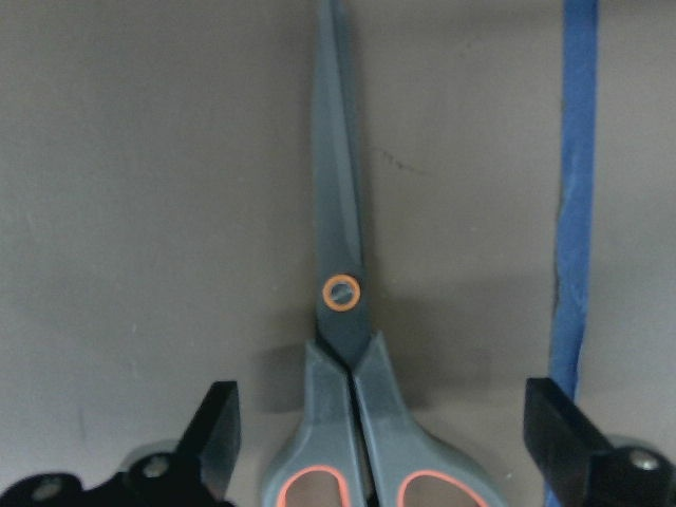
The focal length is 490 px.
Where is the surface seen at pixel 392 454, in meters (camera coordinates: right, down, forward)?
(0.015, 0.062, 0.150)

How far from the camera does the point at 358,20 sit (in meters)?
0.137

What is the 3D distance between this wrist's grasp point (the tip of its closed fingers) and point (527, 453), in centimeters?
5.3

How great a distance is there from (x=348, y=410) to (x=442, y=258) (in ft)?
0.180

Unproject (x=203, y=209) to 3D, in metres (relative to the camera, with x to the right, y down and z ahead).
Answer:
(-0.041, -0.013, 0.145)

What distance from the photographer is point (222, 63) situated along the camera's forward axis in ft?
0.451

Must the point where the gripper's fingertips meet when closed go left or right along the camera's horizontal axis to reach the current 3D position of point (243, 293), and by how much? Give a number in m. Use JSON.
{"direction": "left", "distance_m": 0.042}

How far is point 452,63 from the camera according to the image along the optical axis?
141 millimetres

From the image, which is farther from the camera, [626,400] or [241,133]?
[626,400]

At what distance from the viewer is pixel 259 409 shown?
0.158 metres

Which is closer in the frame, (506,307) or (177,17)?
(177,17)

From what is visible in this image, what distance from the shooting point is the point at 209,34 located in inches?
5.35

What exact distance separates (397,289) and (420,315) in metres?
0.011

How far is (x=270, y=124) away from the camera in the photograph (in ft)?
0.463

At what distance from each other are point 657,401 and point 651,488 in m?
0.084

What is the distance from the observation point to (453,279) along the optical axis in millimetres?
153

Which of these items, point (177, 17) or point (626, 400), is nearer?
point (177, 17)

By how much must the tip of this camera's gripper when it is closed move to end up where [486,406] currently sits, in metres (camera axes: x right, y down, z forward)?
(0.036, -0.007, 0.001)

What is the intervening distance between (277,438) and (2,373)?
0.088 m

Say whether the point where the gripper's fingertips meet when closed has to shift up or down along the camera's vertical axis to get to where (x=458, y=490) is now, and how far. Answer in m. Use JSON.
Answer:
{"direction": "down", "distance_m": 0.020}

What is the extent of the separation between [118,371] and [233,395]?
4.0cm

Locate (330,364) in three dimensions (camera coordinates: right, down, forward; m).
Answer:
(-0.004, 0.035, 0.150)

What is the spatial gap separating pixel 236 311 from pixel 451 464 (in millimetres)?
84

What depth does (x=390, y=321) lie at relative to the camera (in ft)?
0.507

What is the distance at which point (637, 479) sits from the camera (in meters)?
0.098
